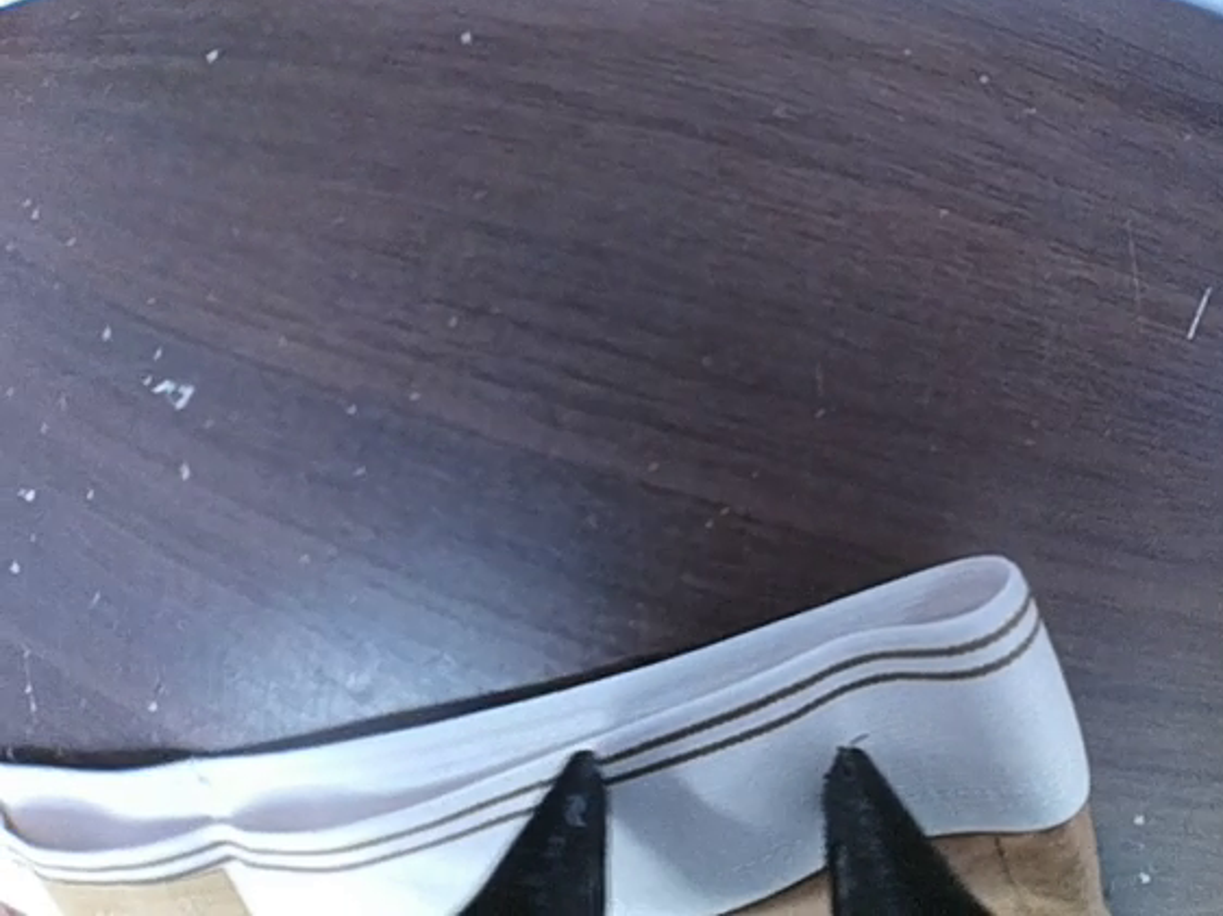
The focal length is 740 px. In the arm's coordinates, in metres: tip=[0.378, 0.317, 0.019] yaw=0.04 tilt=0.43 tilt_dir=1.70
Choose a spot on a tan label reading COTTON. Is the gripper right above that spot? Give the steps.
Tan label reading COTTON: at (214, 884)
Where the gripper would land: (718, 781)
Offset right in the image ~ -0.097 m
Offset up in the image ~ -0.036 m
Image right, in the arm's axes = (cos(yaw), sin(yaw)) = (cos(0.04), sin(0.04)) = (0.999, 0.040)
Image up, in the arm's axes = (-sin(yaw), cos(yaw)) = (-0.040, 0.999)
Move = offset right * image right + offset up * image up = -0.097 * (0.999, 0.040) + (-0.036) * (-0.040, 0.999) = (-0.095, -0.040) m
Target = tip + move = (0.378, 0.317) + (-0.095, -0.040) = (0.283, 0.277) m
Length of the move = sqrt((-0.095)**2 + (-0.040)**2) = 0.103 m
Lined up (within 0.02 m)? 0.103 >= 0.02, so no
